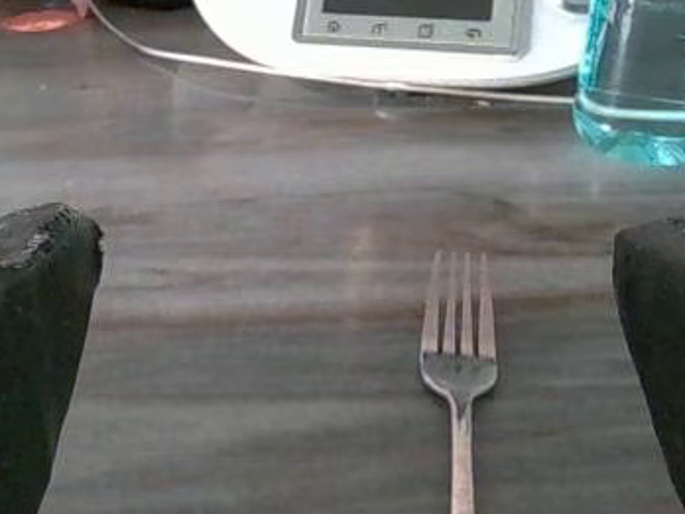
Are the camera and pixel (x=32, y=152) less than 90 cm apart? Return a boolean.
True
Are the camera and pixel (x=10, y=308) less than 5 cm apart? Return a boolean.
False
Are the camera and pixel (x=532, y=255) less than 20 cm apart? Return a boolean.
False
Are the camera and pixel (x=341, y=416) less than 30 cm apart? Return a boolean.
True
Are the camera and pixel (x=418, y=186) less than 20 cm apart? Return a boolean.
False
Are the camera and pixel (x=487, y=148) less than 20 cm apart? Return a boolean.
False
